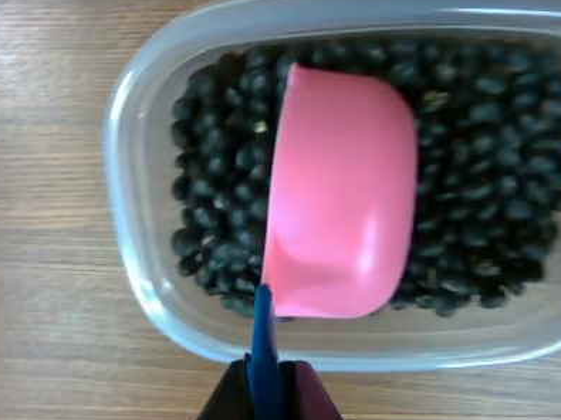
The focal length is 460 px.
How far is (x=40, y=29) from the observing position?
189mm

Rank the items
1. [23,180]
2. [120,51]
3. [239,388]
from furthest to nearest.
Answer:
1. [23,180]
2. [120,51]
3. [239,388]

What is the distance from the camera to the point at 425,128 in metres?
0.149

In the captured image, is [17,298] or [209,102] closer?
[209,102]

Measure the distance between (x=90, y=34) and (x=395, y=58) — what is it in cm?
12.6

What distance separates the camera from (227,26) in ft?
0.399

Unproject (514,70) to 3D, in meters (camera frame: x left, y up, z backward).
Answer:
(-0.073, 0.044, -0.145)

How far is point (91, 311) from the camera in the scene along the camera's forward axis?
24.4 cm

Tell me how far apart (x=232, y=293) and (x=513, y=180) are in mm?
102

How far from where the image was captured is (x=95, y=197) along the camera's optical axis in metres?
0.218

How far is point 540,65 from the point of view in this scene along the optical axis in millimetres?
144

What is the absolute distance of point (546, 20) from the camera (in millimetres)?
119

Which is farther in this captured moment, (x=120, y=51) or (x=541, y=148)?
(x=120, y=51)

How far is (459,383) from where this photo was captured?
255 millimetres

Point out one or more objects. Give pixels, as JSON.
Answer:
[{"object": "pink scoop", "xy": [340, 214]}]

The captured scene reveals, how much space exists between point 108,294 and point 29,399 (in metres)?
0.098

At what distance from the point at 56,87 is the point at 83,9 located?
0.036m

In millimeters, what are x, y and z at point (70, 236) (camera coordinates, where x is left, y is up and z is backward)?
(105, -13, -227)
